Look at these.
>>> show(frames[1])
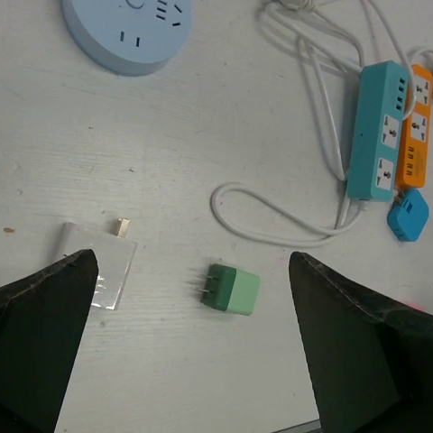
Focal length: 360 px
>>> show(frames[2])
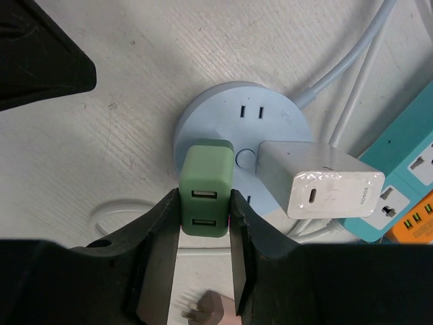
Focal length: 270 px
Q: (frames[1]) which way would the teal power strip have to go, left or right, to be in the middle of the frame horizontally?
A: Left
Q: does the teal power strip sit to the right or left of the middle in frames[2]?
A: Right
